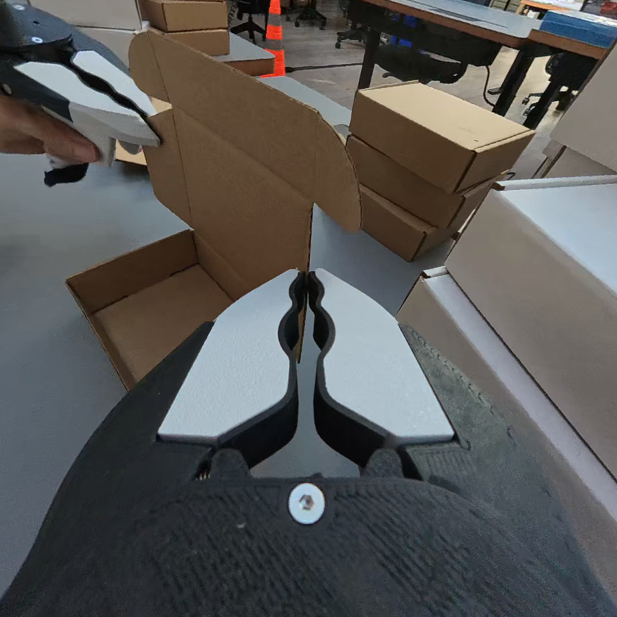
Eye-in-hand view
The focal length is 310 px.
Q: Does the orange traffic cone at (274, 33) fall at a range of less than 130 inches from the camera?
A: yes
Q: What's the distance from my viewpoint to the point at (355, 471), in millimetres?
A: 211
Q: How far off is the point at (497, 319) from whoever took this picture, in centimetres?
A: 15.4
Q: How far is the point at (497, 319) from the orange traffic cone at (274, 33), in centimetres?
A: 253.4
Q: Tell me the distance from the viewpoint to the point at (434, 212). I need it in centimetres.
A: 31.1
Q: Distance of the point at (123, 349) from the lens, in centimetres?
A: 23.9
